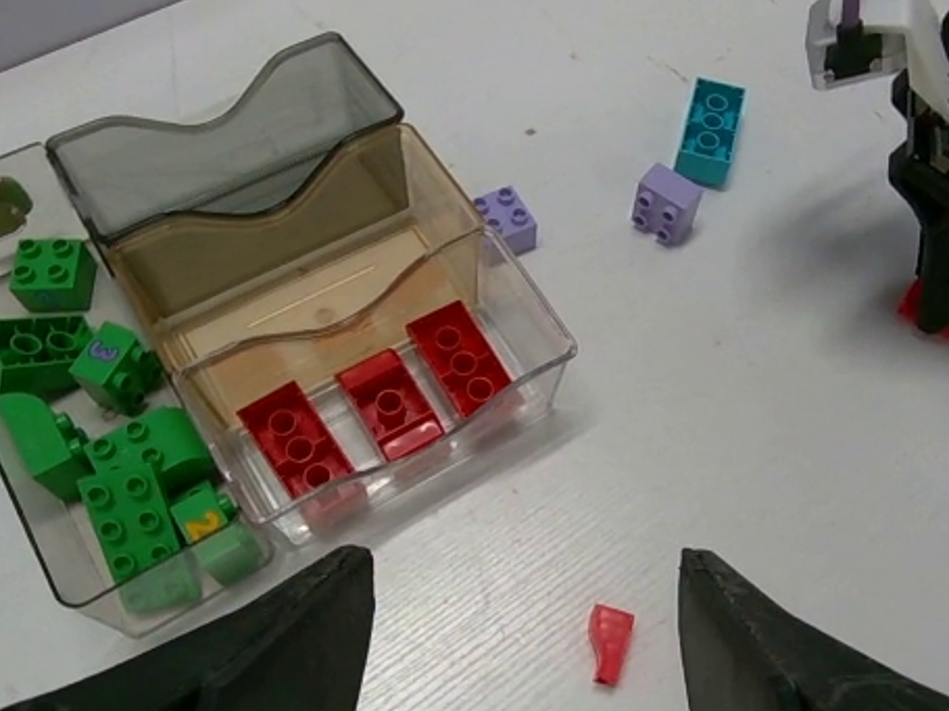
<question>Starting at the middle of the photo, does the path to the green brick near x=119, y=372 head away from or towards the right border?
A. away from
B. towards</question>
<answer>A.</answer>
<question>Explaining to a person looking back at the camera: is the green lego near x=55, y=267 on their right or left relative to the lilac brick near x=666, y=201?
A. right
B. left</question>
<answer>A.</answer>
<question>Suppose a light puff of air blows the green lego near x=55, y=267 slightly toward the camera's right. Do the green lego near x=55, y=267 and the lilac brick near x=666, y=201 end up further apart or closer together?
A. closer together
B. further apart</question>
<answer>A.</answer>
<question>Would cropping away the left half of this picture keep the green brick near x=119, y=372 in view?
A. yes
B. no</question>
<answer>B.</answer>
